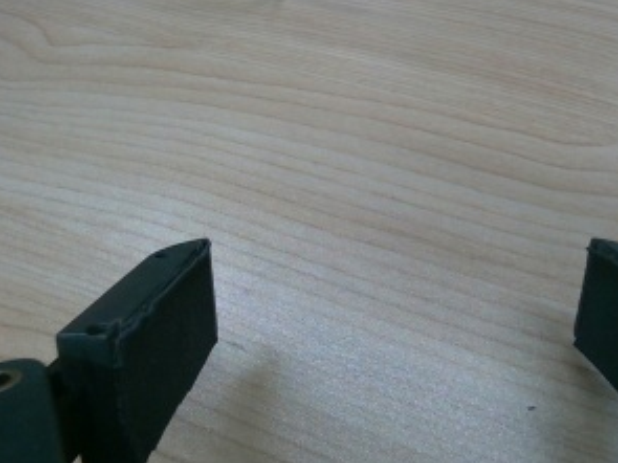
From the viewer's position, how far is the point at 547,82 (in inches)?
5.82

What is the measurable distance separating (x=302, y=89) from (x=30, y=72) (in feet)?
0.39

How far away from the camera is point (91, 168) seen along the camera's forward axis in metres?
0.16

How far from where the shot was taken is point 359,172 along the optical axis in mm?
141

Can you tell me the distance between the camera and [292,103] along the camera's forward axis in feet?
0.54

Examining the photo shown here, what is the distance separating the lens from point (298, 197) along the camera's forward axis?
140mm

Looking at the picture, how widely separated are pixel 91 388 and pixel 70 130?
138 mm

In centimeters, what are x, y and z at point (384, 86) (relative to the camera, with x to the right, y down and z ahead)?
(2.7, -5.1, 16.0)

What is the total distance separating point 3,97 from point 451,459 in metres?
0.21

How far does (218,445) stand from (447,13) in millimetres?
171

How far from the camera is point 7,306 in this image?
5.37 inches

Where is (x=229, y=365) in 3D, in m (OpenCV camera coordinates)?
(-0.019, 0.033, 0.115)

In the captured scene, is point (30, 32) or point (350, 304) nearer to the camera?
point (350, 304)

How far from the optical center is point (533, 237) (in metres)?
0.12

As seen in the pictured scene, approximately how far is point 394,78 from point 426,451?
0.12 meters

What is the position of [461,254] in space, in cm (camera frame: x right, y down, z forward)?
(4.1, 0.6, 12.0)

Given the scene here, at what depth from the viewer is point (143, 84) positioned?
18.3 centimetres

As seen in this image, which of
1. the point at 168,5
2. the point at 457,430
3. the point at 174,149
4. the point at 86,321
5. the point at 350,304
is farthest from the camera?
the point at 168,5

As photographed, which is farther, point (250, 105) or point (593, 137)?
point (250, 105)

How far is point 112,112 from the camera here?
177 millimetres

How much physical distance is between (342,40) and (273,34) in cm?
3.0

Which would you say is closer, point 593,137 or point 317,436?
point 317,436

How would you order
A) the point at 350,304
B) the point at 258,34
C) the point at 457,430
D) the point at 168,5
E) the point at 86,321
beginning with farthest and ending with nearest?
the point at 168,5 > the point at 258,34 > the point at 350,304 > the point at 457,430 > the point at 86,321
